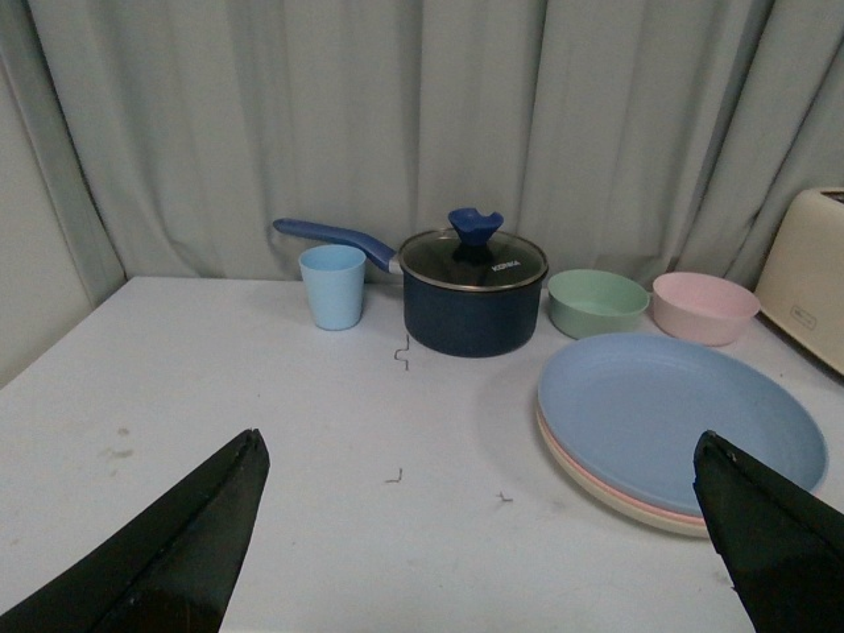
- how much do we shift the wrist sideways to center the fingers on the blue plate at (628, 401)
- 19.1 cm right
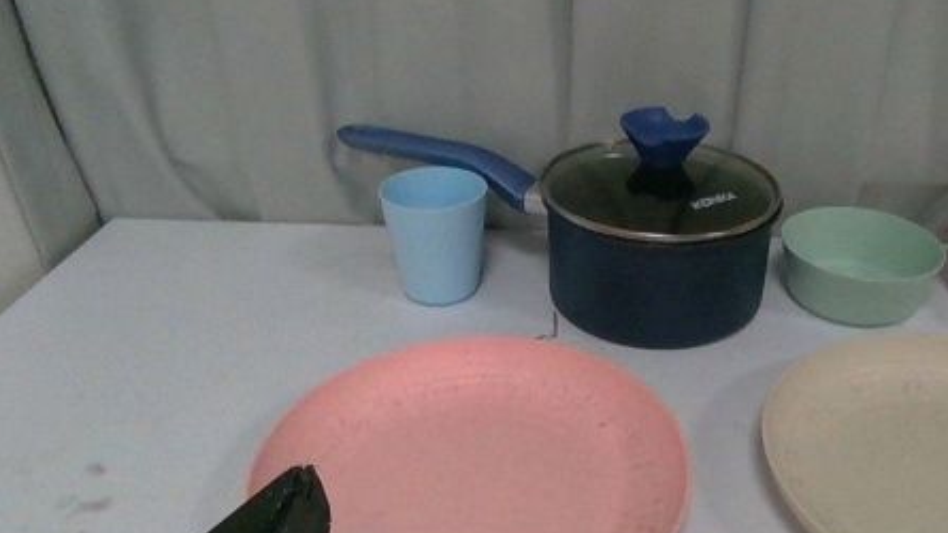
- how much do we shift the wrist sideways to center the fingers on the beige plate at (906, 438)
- 18.5 cm right
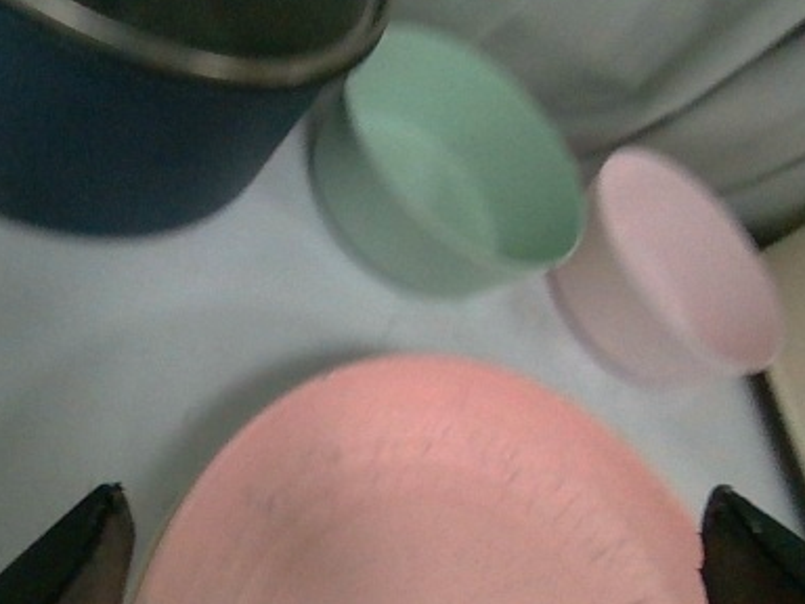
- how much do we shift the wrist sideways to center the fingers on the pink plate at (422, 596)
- 2.2 cm right
